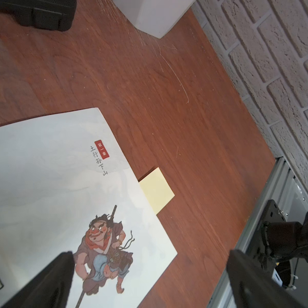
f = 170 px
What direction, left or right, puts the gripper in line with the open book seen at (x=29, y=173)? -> Left.
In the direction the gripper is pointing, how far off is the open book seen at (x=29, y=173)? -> 8.9 centimetres.
